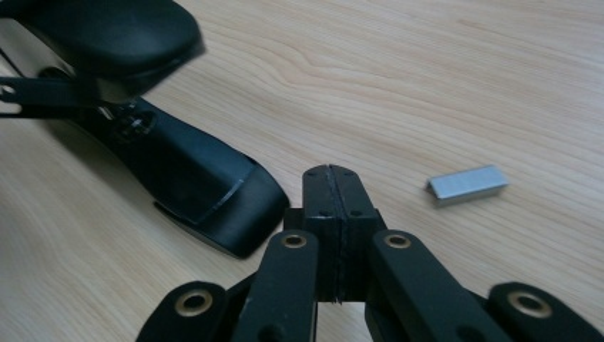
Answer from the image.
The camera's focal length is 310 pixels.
Distance (the staple strip near (469, 184), the stapler near (193, 187)):
13.8 cm.
the staple strip near (469, 184) width estimate:
1.4 cm.
the staple strip near (469, 184) longest visible dimension:
3.7 cm.
